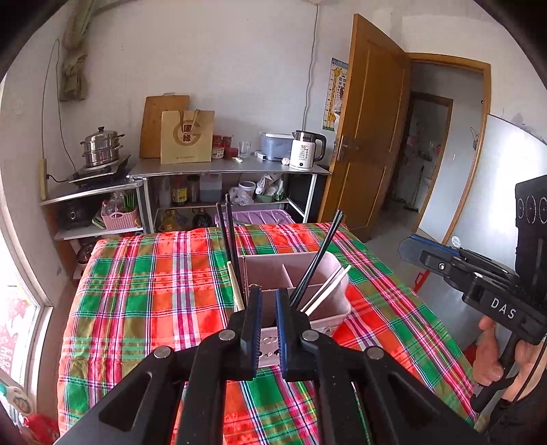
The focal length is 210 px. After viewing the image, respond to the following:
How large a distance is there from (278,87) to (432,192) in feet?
7.666

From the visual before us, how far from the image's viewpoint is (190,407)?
43 millimetres

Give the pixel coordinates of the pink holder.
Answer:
(328, 270)

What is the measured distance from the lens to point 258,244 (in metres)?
0.536

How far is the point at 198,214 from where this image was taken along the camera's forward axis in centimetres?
150.1

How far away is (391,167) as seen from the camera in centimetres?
159.9

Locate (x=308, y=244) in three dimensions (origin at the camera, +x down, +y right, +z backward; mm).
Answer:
(13, 102, -571)

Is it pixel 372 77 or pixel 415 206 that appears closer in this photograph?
pixel 372 77

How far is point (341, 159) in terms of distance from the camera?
127.7 centimetres

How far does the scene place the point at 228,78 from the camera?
43.81 inches

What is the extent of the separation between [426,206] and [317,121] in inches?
77.67

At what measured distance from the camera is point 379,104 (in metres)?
1.152

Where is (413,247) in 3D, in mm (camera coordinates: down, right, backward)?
(6, 109, -135)

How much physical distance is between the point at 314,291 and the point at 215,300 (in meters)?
0.189

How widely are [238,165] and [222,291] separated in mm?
954

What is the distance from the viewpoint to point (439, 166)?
6.392ft

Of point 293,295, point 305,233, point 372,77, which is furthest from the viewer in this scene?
point 372,77

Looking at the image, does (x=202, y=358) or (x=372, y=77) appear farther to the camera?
(x=372, y=77)
